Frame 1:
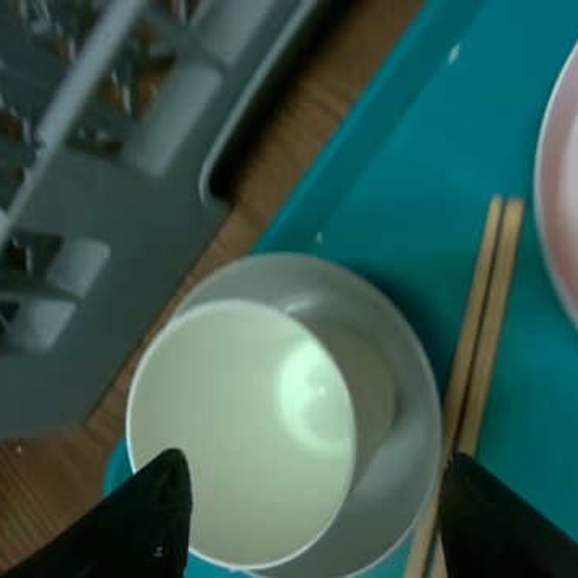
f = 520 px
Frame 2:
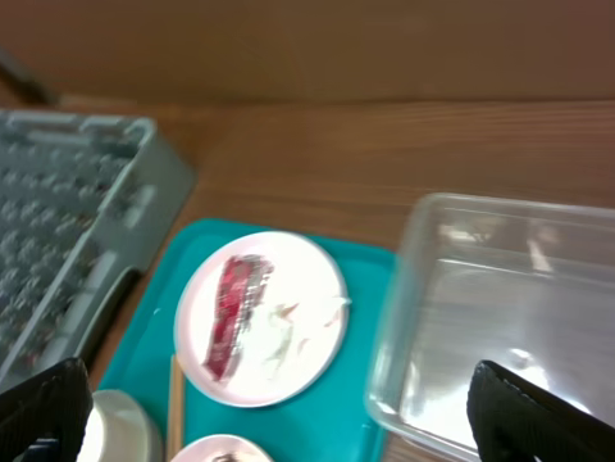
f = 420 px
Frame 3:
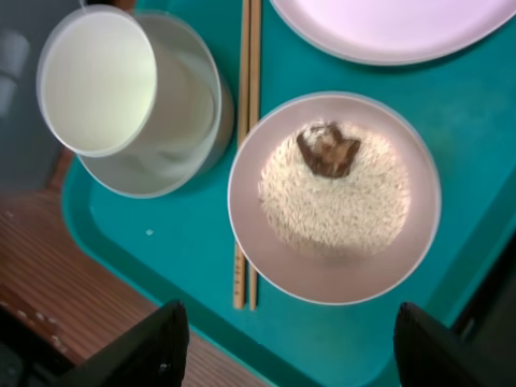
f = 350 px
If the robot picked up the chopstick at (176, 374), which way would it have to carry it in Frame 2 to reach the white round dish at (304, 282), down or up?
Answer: up
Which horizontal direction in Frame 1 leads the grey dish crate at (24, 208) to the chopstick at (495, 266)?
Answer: right
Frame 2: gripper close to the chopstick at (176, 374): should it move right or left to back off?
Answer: right
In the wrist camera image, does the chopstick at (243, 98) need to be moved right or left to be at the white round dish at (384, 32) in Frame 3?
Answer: right
